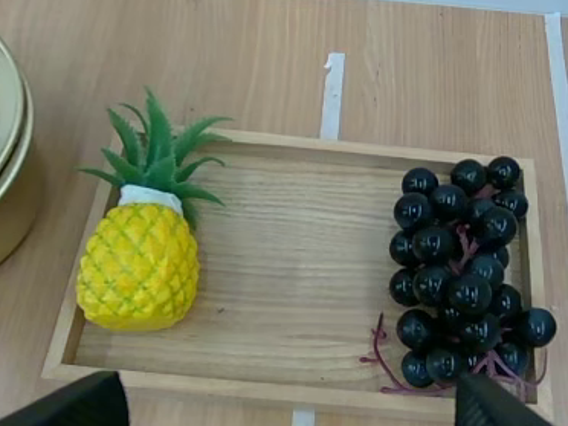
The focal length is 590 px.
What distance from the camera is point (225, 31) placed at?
1.451 feet

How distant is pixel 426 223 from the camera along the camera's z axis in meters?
0.301

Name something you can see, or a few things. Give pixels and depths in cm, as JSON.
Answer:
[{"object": "grapes", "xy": [461, 272], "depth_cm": 29.0}, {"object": "tray", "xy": [295, 248], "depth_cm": 35.1}]

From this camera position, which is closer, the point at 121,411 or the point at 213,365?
the point at 121,411

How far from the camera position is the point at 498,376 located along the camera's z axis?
0.923 feet

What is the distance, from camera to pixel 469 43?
427 mm

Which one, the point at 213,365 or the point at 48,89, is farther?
the point at 48,89

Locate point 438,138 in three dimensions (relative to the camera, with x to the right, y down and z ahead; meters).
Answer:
(0.105, -0.050, 0.391)

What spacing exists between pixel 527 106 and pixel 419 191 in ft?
0.456

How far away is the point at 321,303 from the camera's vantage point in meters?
0.335

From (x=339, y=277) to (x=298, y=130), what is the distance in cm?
11.1

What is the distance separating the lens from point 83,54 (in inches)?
17.25

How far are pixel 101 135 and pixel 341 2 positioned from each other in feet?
0.657

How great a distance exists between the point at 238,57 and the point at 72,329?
217 mm

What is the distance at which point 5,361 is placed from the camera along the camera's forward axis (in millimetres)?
340

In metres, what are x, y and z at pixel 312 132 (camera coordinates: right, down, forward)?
(0.020, -0.054, 0.398)

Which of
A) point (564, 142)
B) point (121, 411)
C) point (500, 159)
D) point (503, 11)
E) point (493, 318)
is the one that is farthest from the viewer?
point (503, 11)

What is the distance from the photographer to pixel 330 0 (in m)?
0.453
